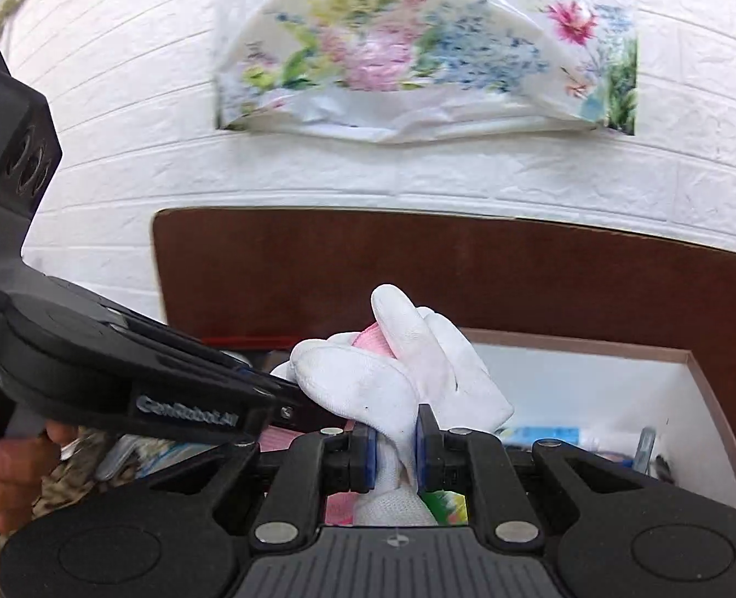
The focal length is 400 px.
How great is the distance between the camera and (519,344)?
398 mm

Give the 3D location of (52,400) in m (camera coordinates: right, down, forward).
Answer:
(-0.074, 0.022, 0.072)

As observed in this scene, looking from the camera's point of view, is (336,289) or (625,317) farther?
(336,289)

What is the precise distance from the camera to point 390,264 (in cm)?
43.6

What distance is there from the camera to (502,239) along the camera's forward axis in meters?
0.38

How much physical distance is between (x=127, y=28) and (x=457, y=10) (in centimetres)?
54.2

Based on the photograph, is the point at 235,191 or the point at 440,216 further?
the point at 235,191

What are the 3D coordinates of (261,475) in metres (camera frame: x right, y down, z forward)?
(-0.024, 0.039, 0.084)

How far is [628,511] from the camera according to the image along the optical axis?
49 mm

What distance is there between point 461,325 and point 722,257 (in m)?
0.29

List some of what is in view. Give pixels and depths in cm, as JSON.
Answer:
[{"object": "white gloves", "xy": [364, 377], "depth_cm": 13.8}]

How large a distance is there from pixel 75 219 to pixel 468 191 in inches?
28.25

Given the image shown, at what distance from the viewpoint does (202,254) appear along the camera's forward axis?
0.53 metres

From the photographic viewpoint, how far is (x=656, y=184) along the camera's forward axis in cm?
33.5

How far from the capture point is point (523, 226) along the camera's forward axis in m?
0.37

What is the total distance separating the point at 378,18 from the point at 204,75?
0.27 metres

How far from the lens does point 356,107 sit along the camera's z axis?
1.306 ft

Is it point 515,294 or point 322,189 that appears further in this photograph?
point 322,189
